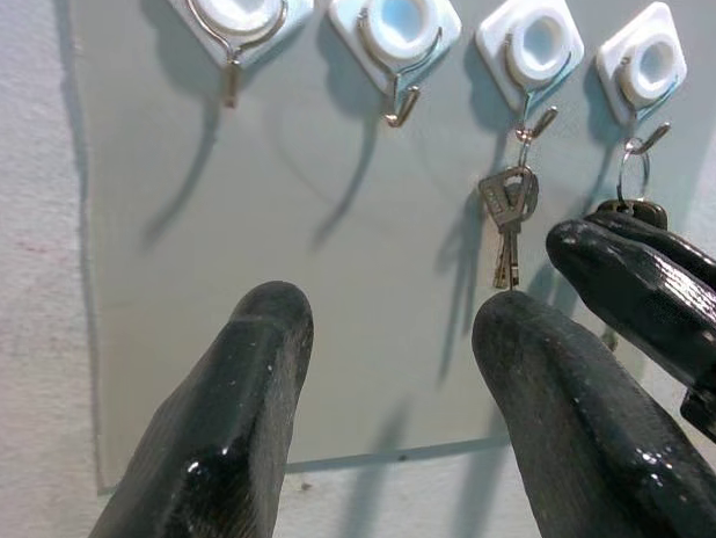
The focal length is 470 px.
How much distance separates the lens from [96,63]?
15.6 centimetres

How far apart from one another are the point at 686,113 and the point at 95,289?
0.28 meters

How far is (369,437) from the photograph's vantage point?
237mm

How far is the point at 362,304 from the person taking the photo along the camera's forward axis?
0.21 meters

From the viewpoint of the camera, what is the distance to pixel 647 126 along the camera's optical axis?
227 millimetres

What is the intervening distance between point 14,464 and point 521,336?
210mm

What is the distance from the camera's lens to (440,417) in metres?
0.25

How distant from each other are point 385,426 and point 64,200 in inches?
6.75

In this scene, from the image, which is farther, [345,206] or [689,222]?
[689,222]

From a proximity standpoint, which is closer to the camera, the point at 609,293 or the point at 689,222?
the point at 609,293

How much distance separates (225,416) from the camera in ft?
0.20

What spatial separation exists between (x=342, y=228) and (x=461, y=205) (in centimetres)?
5.6

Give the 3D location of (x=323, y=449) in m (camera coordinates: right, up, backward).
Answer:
(-0.017, -0.088, -0.231)

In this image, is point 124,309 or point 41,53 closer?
point 41,53

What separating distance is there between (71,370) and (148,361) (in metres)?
0.03

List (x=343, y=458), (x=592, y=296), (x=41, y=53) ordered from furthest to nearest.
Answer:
(x=343, y=458)
(x=592, y=296)
(x=41, y=53)

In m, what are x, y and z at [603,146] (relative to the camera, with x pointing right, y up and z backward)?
(0.117, 0.058, -0.223)

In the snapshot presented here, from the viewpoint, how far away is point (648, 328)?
0.16m

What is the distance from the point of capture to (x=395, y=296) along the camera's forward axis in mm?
215

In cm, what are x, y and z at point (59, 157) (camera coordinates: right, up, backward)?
(-10.3, 3.9, -16.2)

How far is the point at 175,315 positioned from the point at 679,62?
0.830ft

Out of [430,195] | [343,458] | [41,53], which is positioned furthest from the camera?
[343,458]

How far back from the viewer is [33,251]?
0.554 ft
